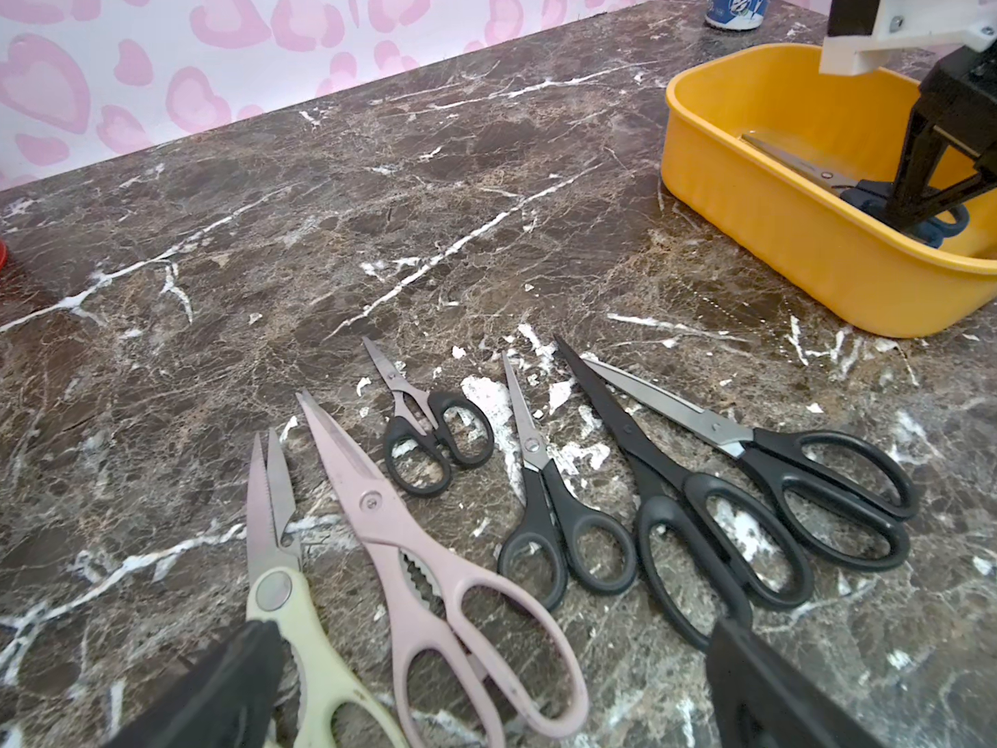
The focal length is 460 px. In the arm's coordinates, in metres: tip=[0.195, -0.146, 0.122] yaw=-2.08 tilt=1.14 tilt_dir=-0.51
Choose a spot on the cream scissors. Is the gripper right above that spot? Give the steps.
Cream scissors: pixel (305, 658)
Going straight down, the gripper lands at: (493, 706)
Error right in the picture ≈ -0.077 m
Error up in the picture ≈ 0.015 m
Picture right, in the arm's axes = (cos(yaw), sin(yaw)) = (cos(-2.08), sin(-2.08)) = (-0.487, -0.873)
Picture up, in the arm's axes = (-sin(yaw), cos(yaw)) = (0.873, -0.487)
Move = error right · picture right + error up · picture up = -0.077 · (-0.487, -0.873) + 0.015 · (0.873, -0.487) = (0.051, 0.060) m
Target = tip + move = (0.195, -0.146) + (0.051, 0.060) = (0.246, -0.086) m
Length of the move = √(0.051² + 0.060²) = 0.079 m
Lined up (within 0.02 m)? 0.079 ≥ 0.02, so no
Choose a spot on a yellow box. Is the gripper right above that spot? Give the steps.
Yellow box: pixel (846, 266)
Going straight down, the gripper lands at: (493, 706)
Error right in the picture ≈ 0.205 m
Error up in the picture ≈ 0.195 m
Picture right, in the arm's axes = (cos(yaw), sin(yaw)) = (cos(-2.08), sin(-2.08)) = (-0.487, -0.873)
Picture up, in the arm's axes = (-sin(yaw), cos(yaw)) = (0.873, -0.487)
Move = error right · picture right + error up · picture up = 0.205 · (-0.487, -0.873) + 0.195 · (0.873, -0.487) = (0.070, -0.274) m
Target = tip + move = (0.195, -0.146) + (0.070, -0.274) = (0.265, -0.420) m
Length of the move = √(0.070² + (-0.274)²) = 0.283 m
Lined up (within 0.02 m)? 0.283 ≥ 0.02, so no
